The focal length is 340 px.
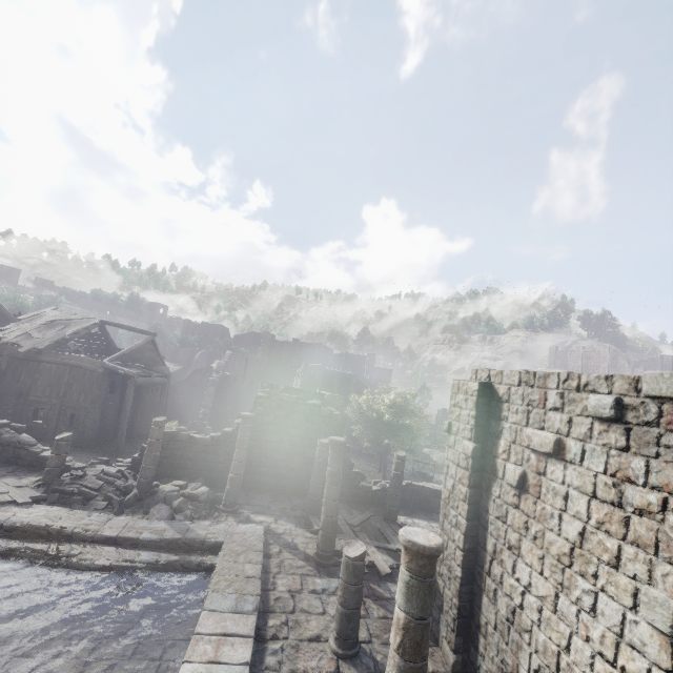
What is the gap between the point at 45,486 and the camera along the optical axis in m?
12.9

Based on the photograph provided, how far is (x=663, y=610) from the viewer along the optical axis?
4.19m

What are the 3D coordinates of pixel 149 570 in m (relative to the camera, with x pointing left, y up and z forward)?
(5.40, -6.77, 9.73)

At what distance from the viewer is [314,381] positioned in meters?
44.2

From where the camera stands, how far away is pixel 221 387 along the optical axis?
106 feet

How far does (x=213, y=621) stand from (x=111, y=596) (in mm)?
3213

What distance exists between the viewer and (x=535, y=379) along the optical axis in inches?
275

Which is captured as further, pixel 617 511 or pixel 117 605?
pixel 117 605

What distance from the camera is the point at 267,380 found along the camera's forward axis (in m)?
59.0

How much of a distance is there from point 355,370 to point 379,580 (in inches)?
2292

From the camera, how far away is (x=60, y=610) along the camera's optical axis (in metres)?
7.79

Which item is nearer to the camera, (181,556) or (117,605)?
(117,605)

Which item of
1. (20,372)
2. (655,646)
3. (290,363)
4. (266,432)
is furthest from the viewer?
(290,363)

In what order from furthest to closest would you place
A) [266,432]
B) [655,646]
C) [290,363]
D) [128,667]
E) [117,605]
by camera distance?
[290,363]
[266,432]
[117,605]
[128,667]
[655,646]

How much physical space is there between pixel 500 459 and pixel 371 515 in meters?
9.76

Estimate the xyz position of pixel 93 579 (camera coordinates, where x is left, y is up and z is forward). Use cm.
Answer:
(654, -654, 905)

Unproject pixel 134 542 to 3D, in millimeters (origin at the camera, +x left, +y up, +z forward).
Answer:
(6255, -6353, 10398)

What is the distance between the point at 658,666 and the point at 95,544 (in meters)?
13.1

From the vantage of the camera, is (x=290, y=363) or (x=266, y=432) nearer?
(x=266, y=432)

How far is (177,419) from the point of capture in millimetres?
38031

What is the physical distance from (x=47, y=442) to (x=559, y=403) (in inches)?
1101

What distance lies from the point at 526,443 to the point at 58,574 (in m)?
12.3

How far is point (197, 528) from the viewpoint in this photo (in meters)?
11.4
